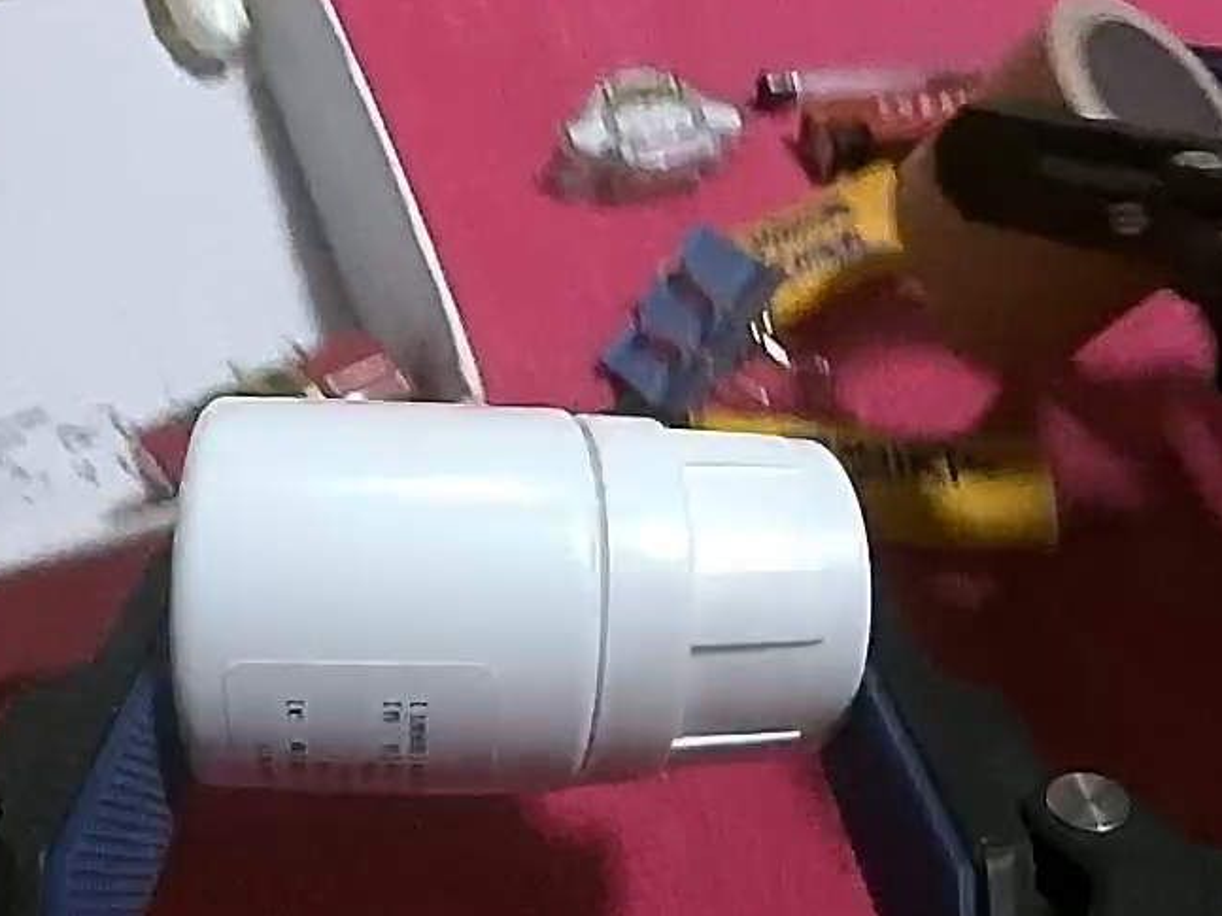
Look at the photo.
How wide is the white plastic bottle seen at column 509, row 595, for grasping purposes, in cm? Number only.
3.3

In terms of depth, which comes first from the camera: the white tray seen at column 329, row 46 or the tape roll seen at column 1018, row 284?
tape roll

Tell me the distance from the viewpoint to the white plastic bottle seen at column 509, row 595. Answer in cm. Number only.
8.9

